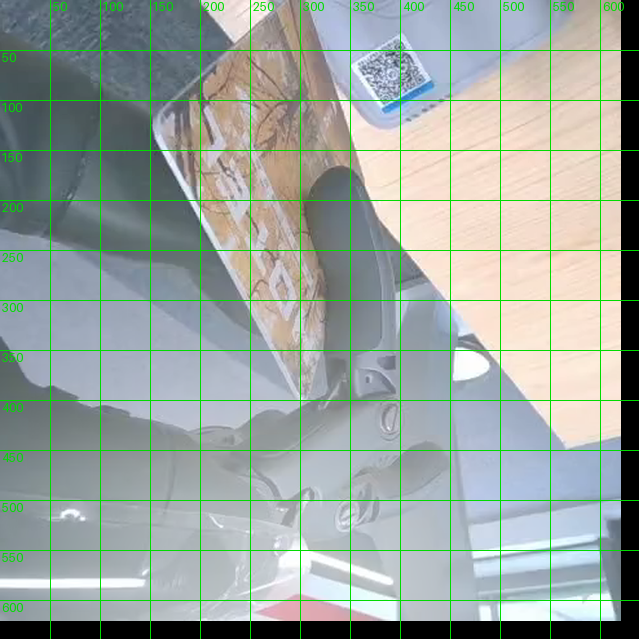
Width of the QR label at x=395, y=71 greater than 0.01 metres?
yes
